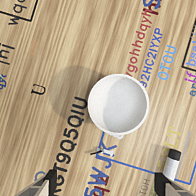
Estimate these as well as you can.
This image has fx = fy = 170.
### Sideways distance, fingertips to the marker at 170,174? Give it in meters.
It's 0.097 m to the right.

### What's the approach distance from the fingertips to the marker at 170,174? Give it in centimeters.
9.7 cm more.

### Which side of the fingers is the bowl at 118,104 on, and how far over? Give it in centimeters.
Looks like 2.5 cm to the right.

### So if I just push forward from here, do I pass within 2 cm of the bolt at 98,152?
Yes.

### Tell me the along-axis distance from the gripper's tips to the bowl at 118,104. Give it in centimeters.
Close to 10.9 cm.

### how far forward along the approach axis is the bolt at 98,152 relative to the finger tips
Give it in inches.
About 4.3 in, forward only.

